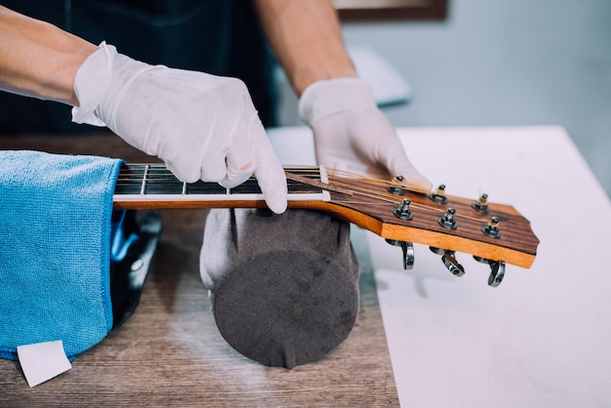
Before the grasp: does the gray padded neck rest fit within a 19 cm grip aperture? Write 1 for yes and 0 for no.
1
